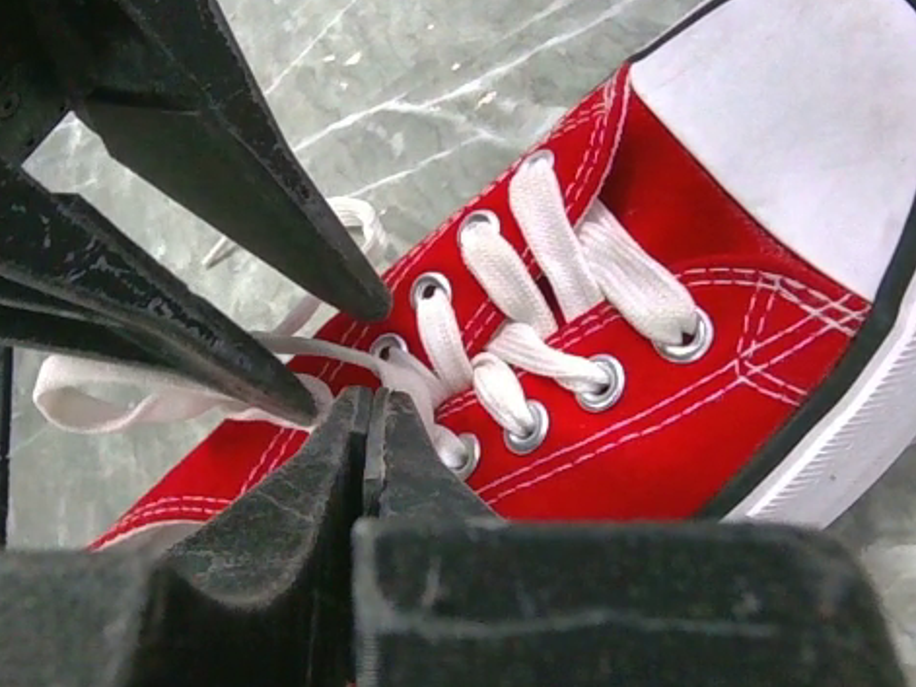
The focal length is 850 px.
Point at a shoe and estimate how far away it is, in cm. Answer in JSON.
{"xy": [677, 337], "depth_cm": 13.7}
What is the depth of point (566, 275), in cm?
15.6
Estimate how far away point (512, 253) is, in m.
0.16
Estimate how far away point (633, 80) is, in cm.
15.9
